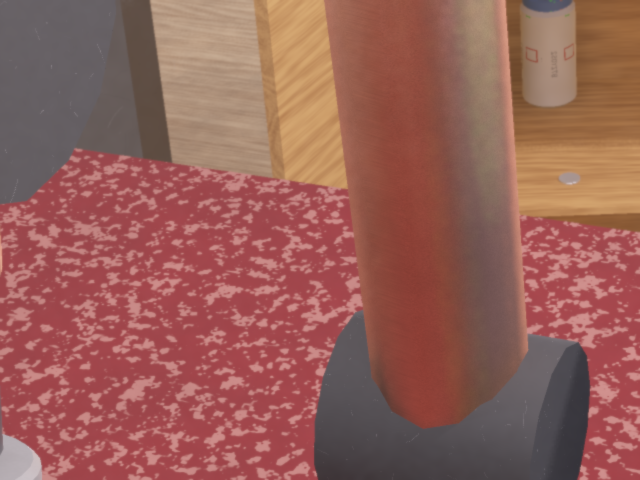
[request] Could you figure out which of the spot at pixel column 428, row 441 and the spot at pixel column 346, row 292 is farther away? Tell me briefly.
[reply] The spot at pixel column 346, row 292 is further away.
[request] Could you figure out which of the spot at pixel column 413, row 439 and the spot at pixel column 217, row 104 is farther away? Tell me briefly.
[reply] The spot at pixel column 217, row 104 is further away.
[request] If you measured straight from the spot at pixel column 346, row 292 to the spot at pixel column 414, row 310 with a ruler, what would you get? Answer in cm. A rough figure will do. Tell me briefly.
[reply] Approximately 41 cm.
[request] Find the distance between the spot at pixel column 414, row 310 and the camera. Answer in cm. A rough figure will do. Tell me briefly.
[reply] The camera is 82 cm from the spot at pixel column 414, row 310.
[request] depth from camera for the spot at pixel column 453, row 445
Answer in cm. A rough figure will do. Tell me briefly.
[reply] Around 85 cm.
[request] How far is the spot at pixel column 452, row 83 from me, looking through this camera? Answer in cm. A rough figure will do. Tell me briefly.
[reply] It's roughly 76 cm from the lens.
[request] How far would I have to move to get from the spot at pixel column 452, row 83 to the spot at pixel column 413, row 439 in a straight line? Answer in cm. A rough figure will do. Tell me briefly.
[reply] About 18 cm, straight-line.
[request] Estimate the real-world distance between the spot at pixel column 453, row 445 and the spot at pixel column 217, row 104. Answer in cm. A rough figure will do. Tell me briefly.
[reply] It's about 236 cm.
